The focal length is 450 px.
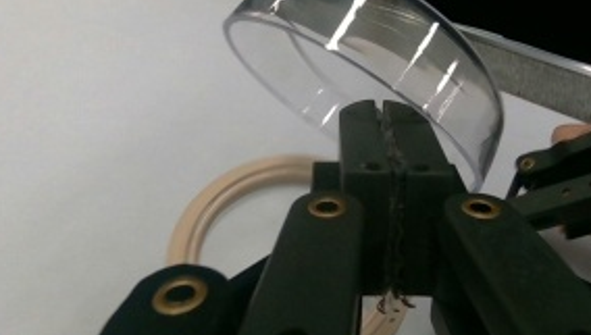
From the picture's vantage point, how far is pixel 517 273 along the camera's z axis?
0.06 meters

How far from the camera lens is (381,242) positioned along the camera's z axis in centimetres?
8.6

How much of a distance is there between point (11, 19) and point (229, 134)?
207 mm

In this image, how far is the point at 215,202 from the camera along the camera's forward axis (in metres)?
0.16

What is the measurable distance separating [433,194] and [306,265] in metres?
0.03

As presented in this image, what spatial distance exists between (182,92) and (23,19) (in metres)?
0.15

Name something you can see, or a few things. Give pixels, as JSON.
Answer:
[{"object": "clear domed lid", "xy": [373, 36]}]

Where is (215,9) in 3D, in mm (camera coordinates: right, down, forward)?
(-66, -133, 383)

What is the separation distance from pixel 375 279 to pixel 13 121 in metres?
0.29

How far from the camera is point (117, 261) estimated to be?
248 millimetres

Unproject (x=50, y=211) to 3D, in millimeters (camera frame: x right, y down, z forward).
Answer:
(-133, 24, 265)

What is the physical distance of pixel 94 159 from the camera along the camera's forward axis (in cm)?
28.7

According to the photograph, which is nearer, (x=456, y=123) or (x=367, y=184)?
(x=367, y=184)

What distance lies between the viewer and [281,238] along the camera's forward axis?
0.07 m

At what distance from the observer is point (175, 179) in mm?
279

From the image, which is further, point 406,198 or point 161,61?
point 161,61

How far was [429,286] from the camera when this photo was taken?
86 mm

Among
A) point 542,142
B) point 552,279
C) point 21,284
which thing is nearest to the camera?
point 552,279
